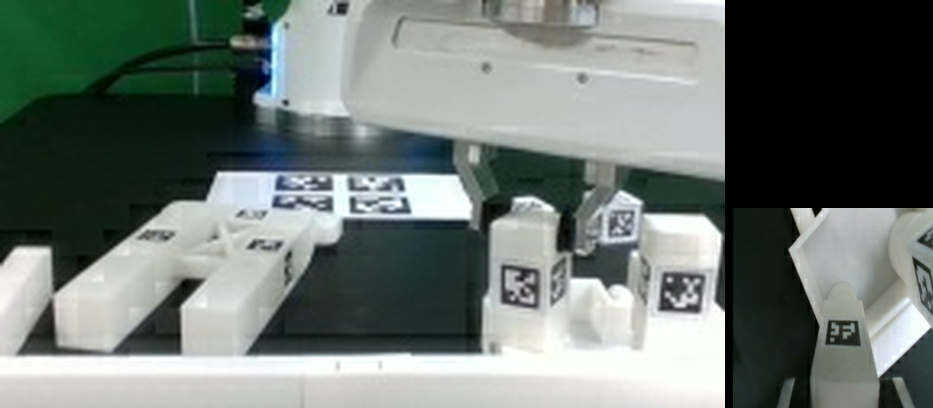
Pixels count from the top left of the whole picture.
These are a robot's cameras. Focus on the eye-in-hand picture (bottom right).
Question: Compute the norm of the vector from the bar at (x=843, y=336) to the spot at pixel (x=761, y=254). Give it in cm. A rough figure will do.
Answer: 11

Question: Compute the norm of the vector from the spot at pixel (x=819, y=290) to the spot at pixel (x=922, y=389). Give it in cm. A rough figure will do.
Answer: 13

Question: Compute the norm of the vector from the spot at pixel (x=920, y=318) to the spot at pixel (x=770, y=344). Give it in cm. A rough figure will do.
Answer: 15

